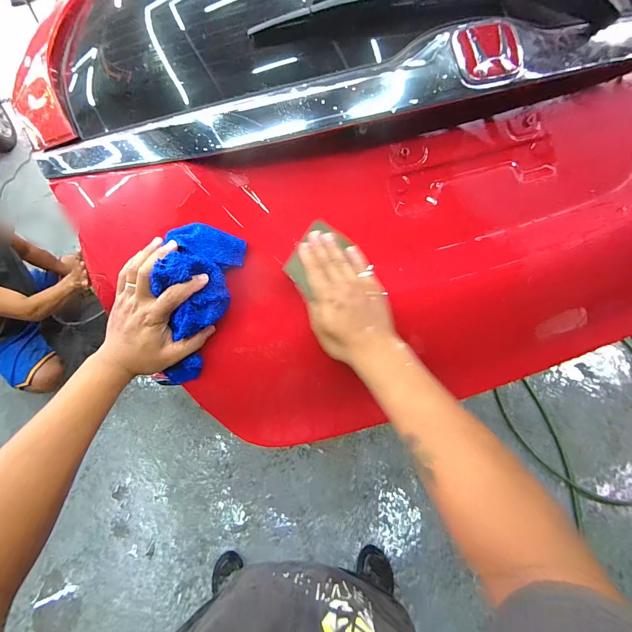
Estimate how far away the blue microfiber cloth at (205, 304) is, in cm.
40.3
